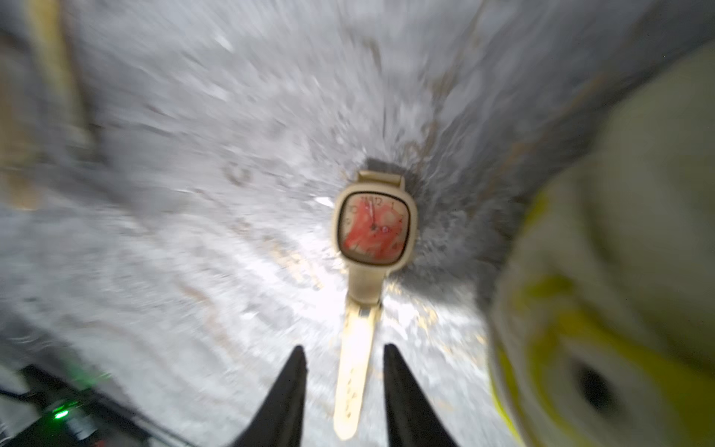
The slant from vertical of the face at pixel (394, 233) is 79°.
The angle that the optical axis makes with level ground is 65°.
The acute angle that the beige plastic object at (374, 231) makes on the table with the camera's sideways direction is 87°.
